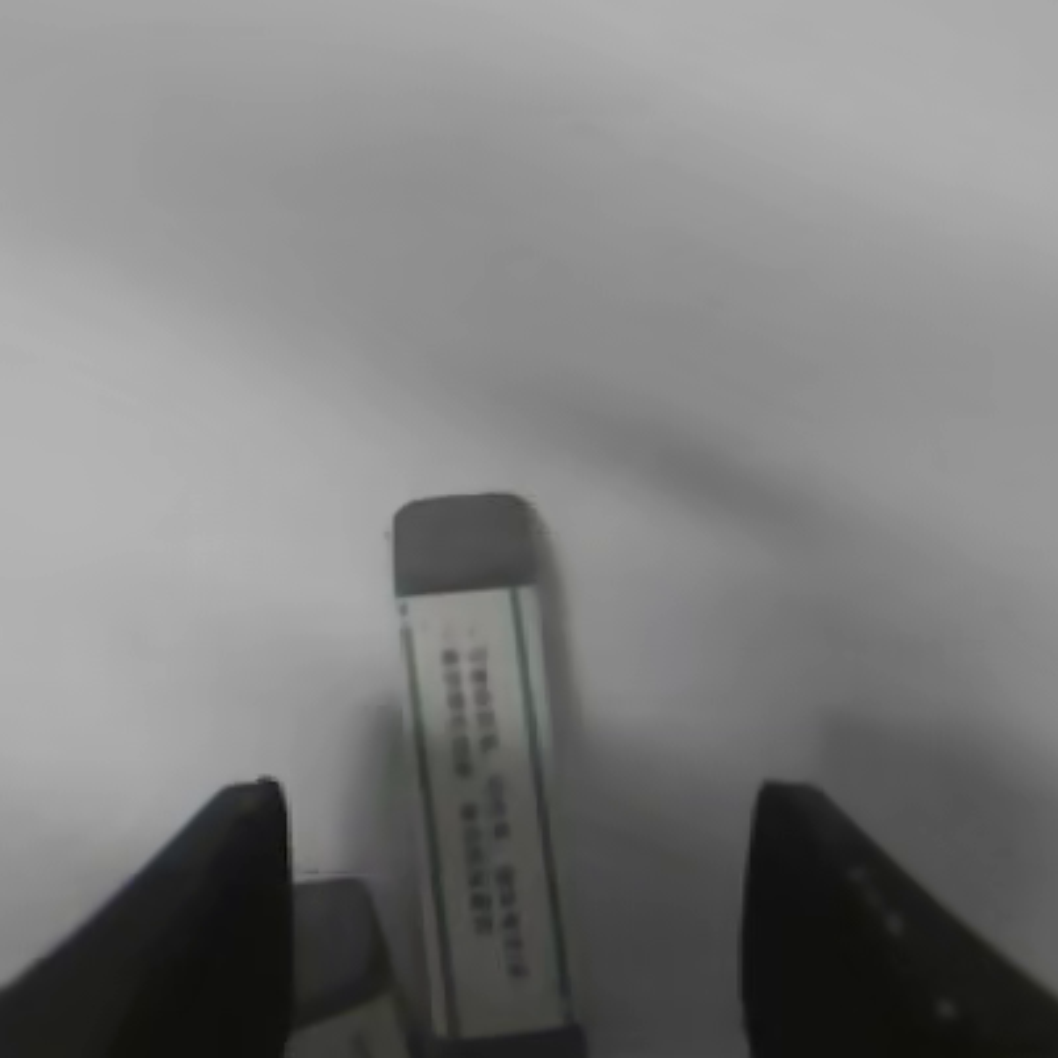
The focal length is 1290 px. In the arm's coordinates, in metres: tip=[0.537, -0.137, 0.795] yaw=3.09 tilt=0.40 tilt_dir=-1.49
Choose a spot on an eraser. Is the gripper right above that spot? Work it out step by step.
Eraser: pixel (488, 801)
Spot straight below the gripper: (519, 825)
Offset right in the picture ≈ -0.003 m
Offset up in the picture ≈ 0.002 m
Picture right, in the arm's axes = (cos(yaw), sin(yaw)) = (cos(3.09), sin(3.09)) = (-0.999, 0.052)
Picture up, in the arm's axes = (-sin(yaw), cos(yaw)) = (-0.052, -0.999)
Move = offset right × picture right + offset up × picture up = -0.003 × (-0.999, 0.052) + 0.002 × (-0.052, -0.999) = (0.003, -0.002) m
New position = tip + move = (0.537, -0.137) + (0.003, -0.002) = (0.540, -0.139) m
Length of the move = √(0.003² + (-0.002)²) = 0.004 m
Lined up (within 0.02 m)? 0.004 < 0.02, so yes
